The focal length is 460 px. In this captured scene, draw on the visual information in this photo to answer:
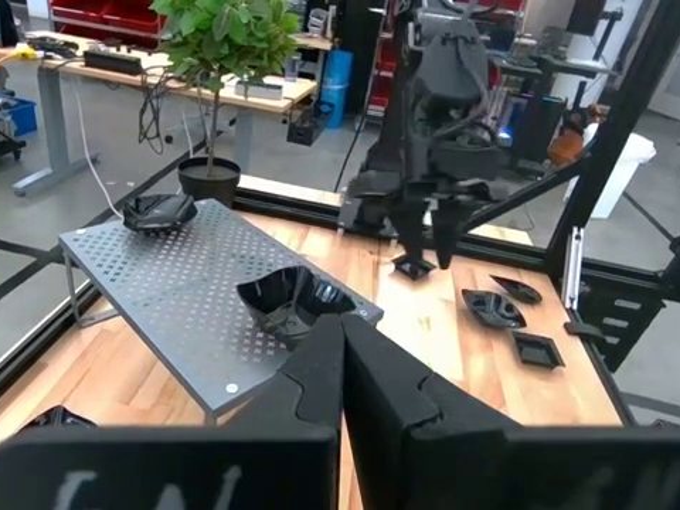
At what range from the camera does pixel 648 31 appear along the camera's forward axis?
0.733m

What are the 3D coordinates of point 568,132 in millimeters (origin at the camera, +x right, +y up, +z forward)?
(1906, 1026, 4004)

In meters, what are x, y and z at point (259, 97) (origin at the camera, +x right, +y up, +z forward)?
(-0.365, 0.713, 2.053)

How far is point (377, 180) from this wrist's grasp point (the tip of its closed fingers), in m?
0.376

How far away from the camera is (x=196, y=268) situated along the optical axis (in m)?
0.509

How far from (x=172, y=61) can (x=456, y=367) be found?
2.062 feet

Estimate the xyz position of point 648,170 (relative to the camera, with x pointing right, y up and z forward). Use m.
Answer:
(3.092, 0.849, 4.871)

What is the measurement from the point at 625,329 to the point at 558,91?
3.479m

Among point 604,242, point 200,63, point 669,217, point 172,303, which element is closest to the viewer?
point 172,303

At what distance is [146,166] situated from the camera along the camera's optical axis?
3182 millimetres

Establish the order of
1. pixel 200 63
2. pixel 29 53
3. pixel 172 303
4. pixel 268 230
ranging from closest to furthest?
1. pixel 172 303
2. pixel 200 63
3. pixel 268 230
4. pixel 29 53

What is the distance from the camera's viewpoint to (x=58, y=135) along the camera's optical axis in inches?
105.68

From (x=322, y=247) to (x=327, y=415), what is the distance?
812 millimetres

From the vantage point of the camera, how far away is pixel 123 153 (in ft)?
10.860

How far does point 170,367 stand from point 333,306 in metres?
0.162

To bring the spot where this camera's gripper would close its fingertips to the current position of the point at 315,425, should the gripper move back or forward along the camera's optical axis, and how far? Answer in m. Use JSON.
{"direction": "back", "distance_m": 0.051}

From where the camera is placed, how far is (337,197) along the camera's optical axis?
1054mm

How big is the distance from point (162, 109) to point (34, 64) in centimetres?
142.4

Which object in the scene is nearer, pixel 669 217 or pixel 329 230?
pixel 329 230

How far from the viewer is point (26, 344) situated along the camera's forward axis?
515mm

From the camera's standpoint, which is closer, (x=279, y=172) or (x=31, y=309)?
(x=31, y=309)

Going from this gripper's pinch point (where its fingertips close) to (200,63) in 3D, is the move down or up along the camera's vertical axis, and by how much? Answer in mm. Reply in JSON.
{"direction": "up", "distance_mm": 316}

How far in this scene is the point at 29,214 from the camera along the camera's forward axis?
7.957 ft

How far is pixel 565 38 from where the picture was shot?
12.298ft

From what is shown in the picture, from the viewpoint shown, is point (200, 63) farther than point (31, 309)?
No

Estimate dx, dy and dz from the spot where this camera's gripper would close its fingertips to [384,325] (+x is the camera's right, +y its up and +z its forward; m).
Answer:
(0.065, -0.086, 0.594)

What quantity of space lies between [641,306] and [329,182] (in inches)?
99.45
